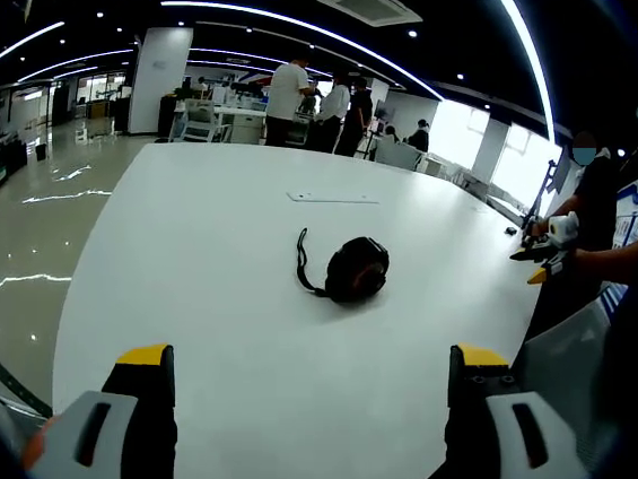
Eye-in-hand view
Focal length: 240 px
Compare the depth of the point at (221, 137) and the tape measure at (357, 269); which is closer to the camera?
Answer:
tape measure at (357, 269)
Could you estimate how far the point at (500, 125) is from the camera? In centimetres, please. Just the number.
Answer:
412.4
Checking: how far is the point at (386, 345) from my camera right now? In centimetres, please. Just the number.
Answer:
27.2
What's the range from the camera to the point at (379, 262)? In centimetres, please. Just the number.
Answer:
30.8
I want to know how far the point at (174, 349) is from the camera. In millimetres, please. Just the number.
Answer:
192
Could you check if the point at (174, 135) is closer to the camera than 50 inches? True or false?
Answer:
false
